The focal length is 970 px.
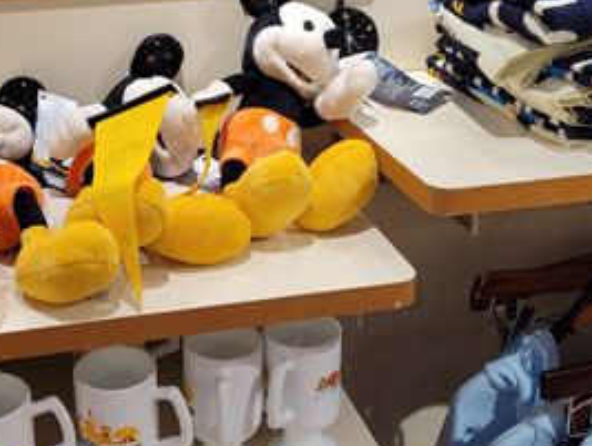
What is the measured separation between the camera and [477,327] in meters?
1.54

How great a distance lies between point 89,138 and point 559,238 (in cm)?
84

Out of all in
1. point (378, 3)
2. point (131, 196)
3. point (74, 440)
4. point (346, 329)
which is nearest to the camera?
point (131, 196)

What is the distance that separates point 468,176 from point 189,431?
39 centimetres

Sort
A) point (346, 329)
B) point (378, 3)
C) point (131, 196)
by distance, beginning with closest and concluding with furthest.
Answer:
1. point (131, 196)
2. point (378, 3)
3. point (346, 329)

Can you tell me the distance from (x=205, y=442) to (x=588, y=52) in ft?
1.86

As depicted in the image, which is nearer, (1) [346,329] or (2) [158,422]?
(2) [158,422]

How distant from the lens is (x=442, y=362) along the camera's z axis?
5.09ft

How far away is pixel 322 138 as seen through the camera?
4.00ft

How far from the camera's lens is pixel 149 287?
2.95 feet

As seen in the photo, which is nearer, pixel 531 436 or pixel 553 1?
pixel 553 1

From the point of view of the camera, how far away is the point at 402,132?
104 centimetres

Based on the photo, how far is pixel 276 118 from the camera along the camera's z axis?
1.04 meters

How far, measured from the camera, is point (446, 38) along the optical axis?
1.15 m

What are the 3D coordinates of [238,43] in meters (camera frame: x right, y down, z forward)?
(-0.07, -0.22, 1.16)

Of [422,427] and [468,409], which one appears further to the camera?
[422,427]

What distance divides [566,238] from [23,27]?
877 millimetres

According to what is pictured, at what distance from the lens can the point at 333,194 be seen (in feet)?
3.18

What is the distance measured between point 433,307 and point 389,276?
0.59 metres

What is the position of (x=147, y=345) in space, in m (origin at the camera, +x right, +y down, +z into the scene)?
(-0.19, 0.15, 1.23)

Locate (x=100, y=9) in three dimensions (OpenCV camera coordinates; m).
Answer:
(-0.23, -0.25, 1.10)

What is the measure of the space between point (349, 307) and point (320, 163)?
16 cm

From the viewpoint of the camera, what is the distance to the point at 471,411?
3.98ft
